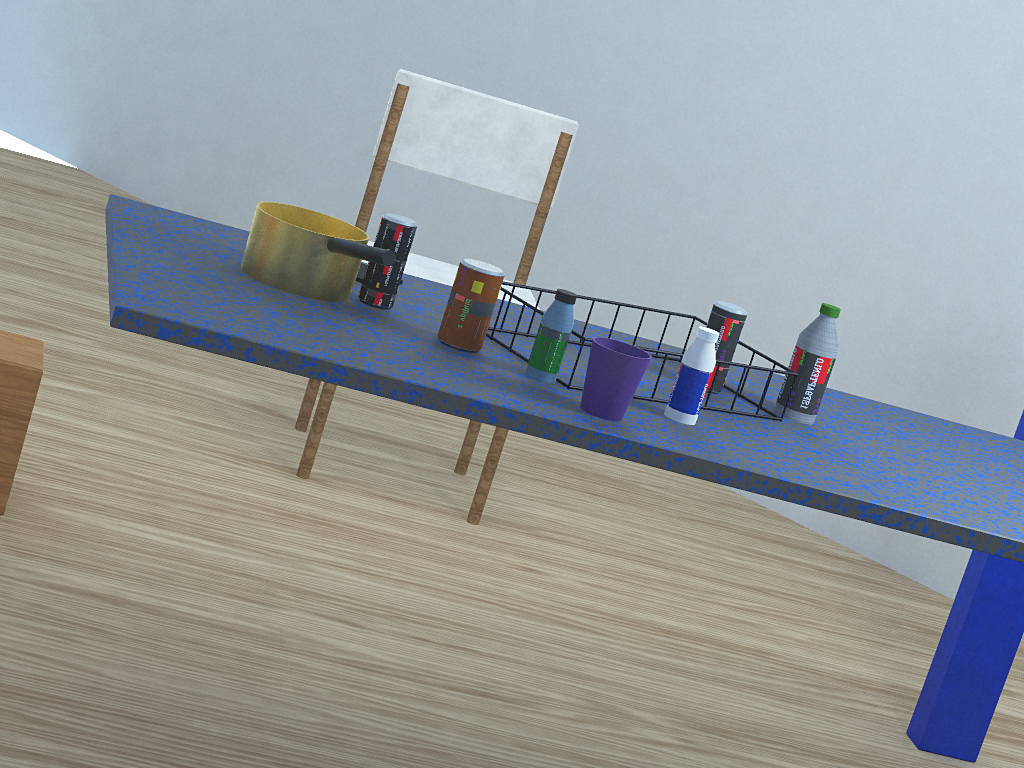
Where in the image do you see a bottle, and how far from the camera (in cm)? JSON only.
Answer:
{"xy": [552, 338], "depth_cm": 360.4}

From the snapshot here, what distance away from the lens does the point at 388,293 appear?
3754 millimetres

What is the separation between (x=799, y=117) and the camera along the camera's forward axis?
646.1 centimetres

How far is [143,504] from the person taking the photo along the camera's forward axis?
496.7 centimetres

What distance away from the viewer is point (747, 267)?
654.9 centimetres

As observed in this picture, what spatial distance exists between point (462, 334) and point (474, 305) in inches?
1.78

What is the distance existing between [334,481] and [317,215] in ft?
5.823

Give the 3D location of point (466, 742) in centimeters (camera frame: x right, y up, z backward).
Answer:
(-7.5, -59.4, -426.5)

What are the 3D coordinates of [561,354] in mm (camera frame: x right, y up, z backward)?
(70, 41, -3618)

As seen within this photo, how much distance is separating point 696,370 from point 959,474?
0.519m

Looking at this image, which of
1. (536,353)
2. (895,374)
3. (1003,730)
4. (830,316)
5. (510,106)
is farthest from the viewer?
(895,374)

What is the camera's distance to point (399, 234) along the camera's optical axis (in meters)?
3.731

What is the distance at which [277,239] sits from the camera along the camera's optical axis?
3.668 m

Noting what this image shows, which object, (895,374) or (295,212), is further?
(895,374)

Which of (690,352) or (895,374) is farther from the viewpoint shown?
(895,374)

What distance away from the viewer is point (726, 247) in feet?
21.616

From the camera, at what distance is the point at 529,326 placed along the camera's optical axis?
12.756 feet

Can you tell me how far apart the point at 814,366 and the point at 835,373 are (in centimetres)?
253.4
